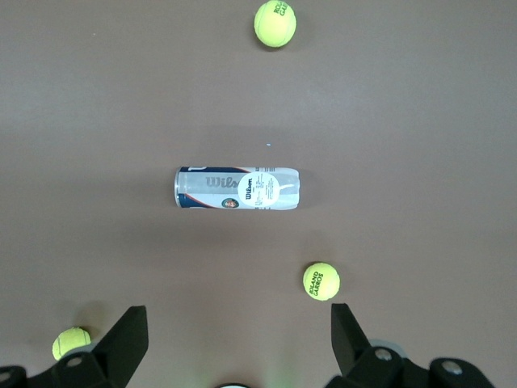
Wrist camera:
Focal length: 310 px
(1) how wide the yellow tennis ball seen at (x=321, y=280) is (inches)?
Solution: ~2.6 inches.
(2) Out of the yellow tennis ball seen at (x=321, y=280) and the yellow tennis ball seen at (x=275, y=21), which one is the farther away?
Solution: The yellow tennis ball seen at (x=321, y=280).
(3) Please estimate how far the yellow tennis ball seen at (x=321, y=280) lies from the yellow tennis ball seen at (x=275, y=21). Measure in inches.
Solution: ~17.6 inches.
